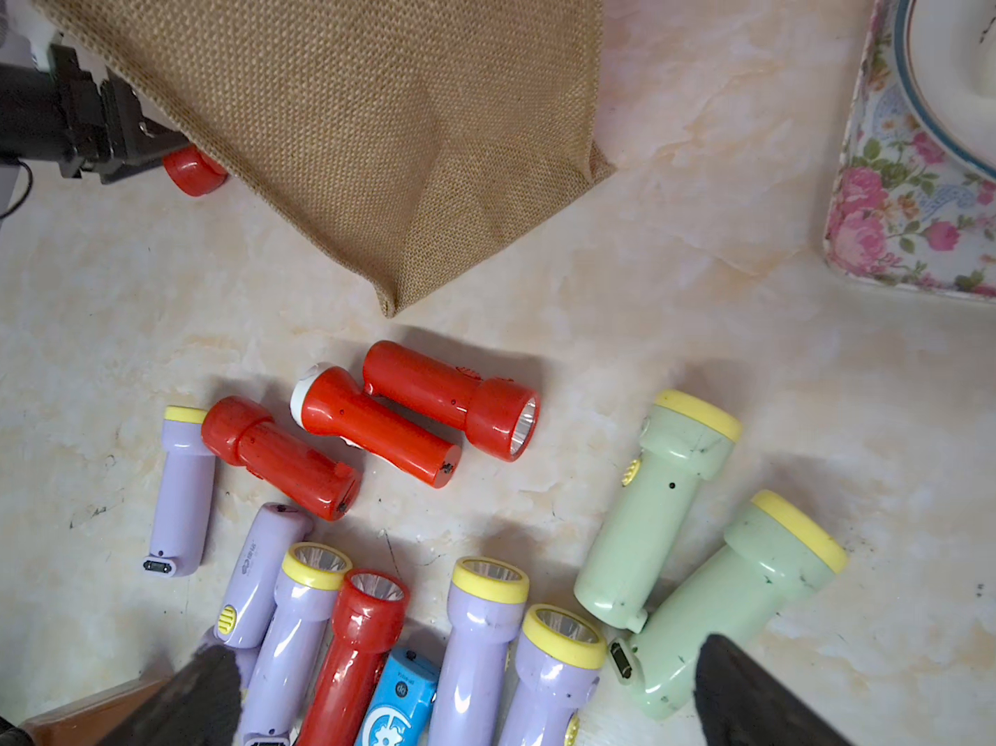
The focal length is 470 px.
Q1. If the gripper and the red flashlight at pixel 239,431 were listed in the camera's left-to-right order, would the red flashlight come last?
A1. no

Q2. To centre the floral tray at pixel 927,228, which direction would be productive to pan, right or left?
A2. right

